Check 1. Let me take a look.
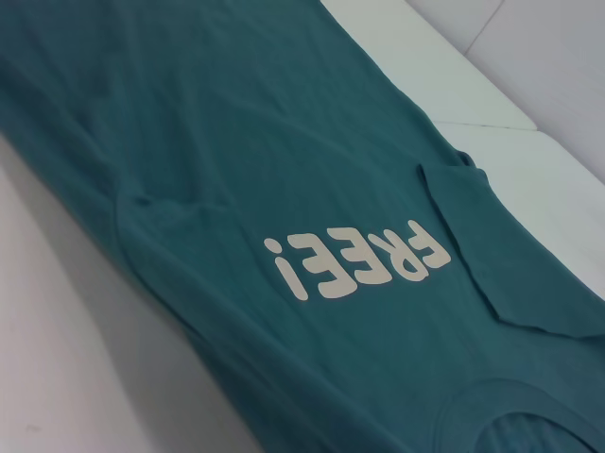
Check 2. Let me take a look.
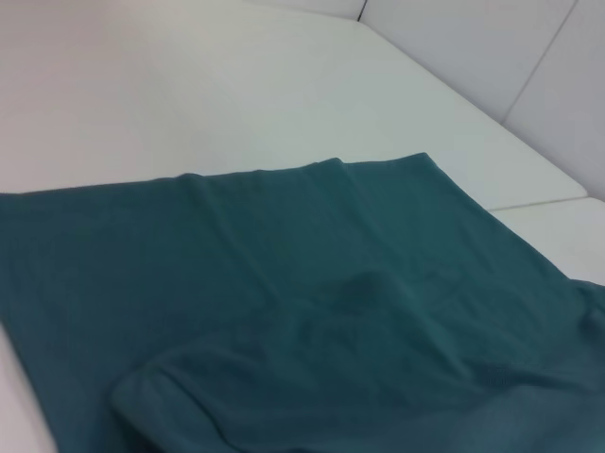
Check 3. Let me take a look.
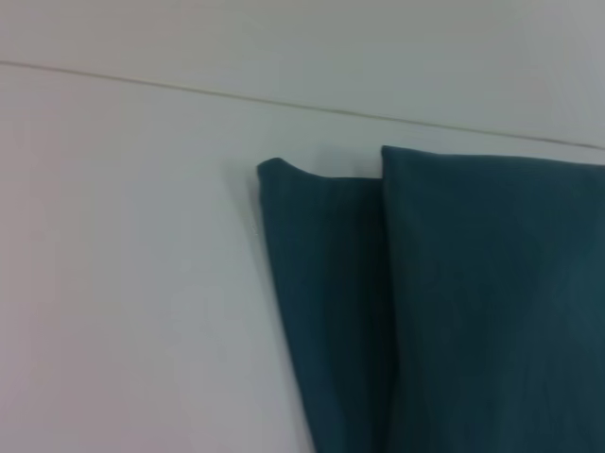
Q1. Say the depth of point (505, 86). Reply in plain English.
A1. The z-distance from the camera to point (505, 86) is 39.3 cm.

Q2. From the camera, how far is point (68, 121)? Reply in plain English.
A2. The distance between the lens and point (68, 121) is 25.3 cm.

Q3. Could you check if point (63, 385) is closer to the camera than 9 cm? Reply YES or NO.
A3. NO.

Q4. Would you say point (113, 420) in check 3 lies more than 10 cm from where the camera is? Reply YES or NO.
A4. YES.

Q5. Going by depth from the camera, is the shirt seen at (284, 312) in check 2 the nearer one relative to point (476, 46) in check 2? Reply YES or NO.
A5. YES.

